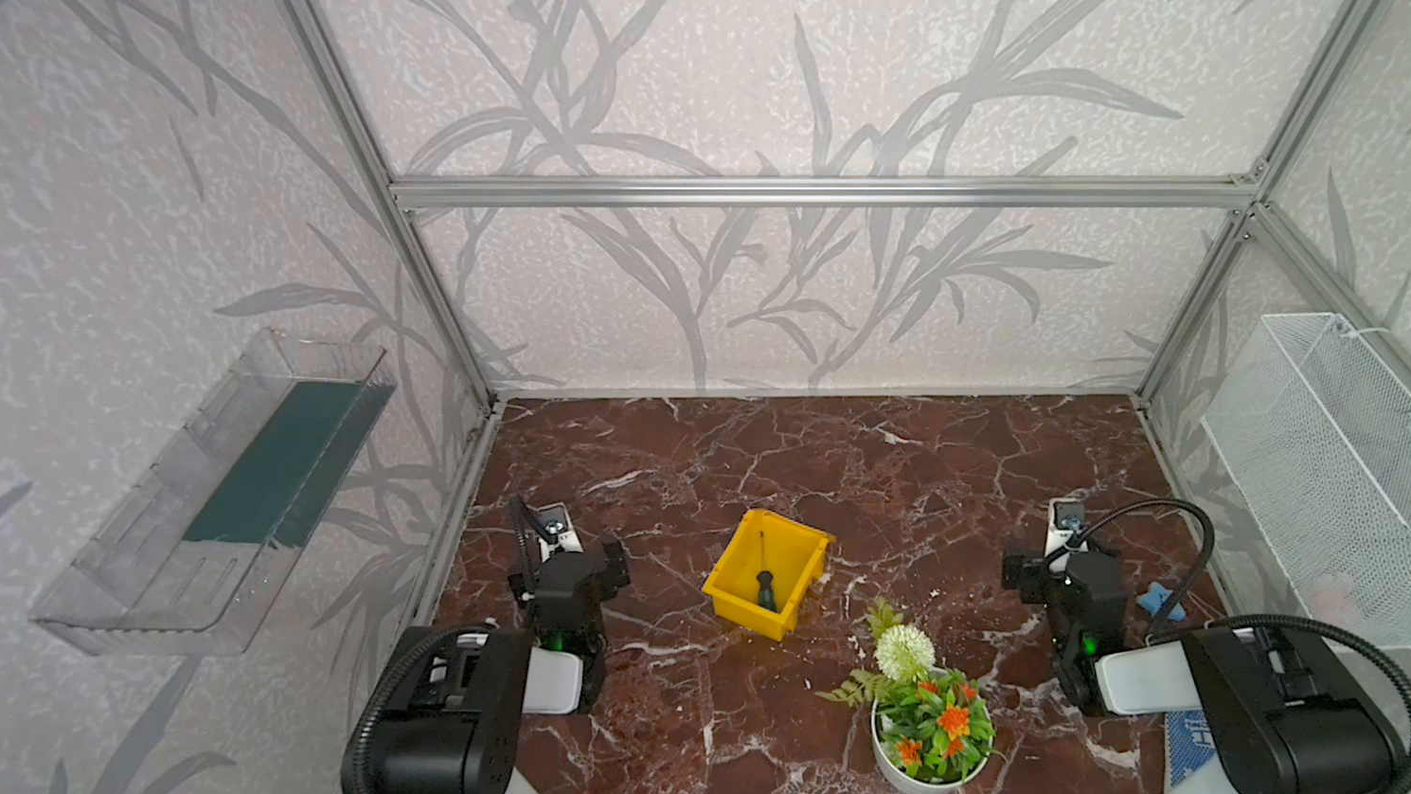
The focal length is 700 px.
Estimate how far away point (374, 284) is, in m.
0.965
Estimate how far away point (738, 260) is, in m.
1.073
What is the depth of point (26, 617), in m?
0.524
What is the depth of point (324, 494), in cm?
68.7
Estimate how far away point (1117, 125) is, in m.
0.925
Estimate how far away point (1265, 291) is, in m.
0.988
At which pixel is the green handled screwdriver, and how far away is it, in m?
(767, 595), 0.960 m
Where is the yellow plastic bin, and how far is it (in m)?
(756, 588), 0.982 m
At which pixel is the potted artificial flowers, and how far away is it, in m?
(936, 726), 0.682 m
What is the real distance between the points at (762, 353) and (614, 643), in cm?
54.6
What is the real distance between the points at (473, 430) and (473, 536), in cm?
27.3
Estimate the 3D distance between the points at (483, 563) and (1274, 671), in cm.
96.0
